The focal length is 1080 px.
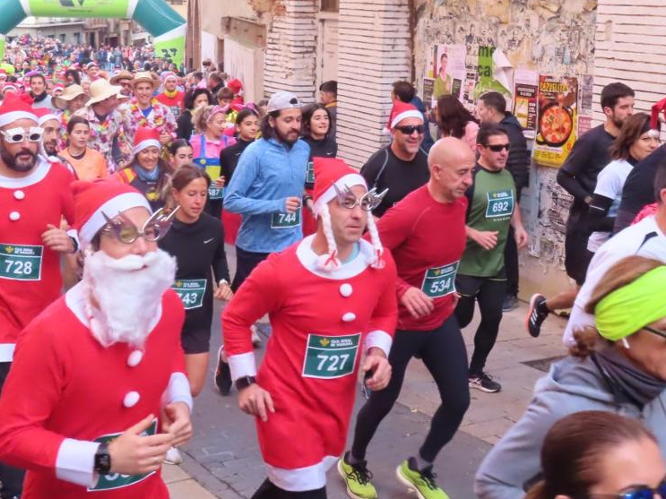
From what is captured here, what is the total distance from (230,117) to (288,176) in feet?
17.6

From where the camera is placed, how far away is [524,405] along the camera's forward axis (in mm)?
7560

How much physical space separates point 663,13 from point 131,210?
6.27 metres

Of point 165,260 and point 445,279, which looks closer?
point 165,260

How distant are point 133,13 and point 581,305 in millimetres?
28173

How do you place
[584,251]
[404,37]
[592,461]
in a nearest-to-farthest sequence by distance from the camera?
[592,461] → [584,251] → [404,37]

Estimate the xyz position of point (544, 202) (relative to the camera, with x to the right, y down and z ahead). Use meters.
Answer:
(2.00, -0.44, 10.30)

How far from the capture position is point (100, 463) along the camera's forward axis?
3191 millimetres

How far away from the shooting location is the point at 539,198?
1038 centimetres

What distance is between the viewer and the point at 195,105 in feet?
44.4

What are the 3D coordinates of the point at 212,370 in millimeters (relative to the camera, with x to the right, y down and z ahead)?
(-948, 954, 8512)

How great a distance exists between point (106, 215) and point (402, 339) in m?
2.60

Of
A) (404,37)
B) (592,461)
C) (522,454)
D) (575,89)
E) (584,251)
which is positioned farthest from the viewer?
(404,37)

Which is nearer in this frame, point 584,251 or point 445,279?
point 445,279

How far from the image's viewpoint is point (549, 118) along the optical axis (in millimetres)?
10123

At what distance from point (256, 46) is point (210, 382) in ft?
43.3

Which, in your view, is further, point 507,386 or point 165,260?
point 507,386

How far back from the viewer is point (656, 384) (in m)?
3.18

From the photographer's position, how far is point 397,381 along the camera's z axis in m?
5.86

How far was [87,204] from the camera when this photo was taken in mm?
3572

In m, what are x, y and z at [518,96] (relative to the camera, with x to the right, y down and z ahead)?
(1.80, -1.49, 10.51)

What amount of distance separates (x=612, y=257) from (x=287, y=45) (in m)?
11.4

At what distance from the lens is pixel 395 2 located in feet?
40.7
